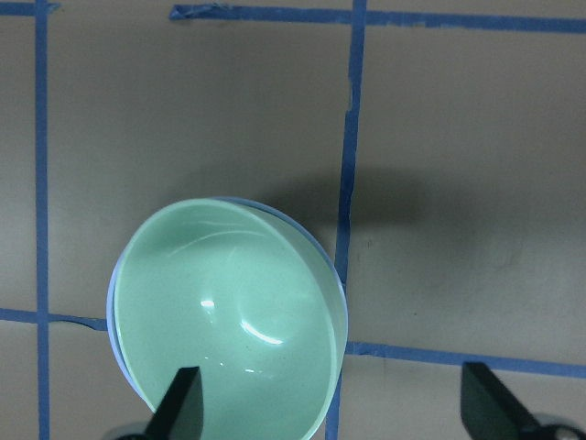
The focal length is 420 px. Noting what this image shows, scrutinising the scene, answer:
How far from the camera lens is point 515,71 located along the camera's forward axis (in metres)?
0.30

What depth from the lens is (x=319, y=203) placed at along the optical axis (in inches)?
12.54

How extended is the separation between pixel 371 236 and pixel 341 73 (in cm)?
12.1

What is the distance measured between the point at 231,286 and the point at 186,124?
127 mm

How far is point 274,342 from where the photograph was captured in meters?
0.32

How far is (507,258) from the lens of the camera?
1.019 feet

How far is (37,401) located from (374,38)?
39.6 centimetres

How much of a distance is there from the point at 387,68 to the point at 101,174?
9.11 inches

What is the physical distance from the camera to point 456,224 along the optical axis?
31.1 centimetres

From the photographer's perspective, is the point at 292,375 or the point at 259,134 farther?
the point at 259,134

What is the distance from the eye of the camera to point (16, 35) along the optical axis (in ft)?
1.07

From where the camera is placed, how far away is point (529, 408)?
0.32 metres

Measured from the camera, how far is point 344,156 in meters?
0.31

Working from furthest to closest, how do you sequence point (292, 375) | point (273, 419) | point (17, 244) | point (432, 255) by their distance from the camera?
1. point (17, 244)
2. point (432, 255)
3. point (292, 375)
4. point (273, 419)

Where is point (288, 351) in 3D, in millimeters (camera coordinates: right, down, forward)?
(-5, 94, 308)

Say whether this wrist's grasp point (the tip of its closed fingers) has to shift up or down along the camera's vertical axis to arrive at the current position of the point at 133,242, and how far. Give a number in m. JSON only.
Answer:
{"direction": "up", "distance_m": 0.045}

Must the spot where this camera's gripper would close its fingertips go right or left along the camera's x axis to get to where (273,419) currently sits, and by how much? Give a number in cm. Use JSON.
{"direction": "left", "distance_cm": 2.6}

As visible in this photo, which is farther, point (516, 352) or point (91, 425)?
point (91, 425)

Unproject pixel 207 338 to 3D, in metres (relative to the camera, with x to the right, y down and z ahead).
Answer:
(-0.066, 0.087, 0.317)

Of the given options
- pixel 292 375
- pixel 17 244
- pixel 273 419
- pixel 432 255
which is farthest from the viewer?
pixel 17 244

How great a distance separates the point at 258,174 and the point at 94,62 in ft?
0.50

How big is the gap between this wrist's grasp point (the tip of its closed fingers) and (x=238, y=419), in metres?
0.14

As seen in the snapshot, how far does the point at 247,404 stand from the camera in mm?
284

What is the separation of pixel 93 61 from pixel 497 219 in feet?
1.06

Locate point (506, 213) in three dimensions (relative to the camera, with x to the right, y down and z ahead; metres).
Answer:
(0.153, -0.006, 0.307)

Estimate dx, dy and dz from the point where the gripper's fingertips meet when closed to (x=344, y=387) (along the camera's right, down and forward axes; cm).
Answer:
(2.6, 7.1, 17.0)

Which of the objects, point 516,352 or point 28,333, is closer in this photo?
point 516,352
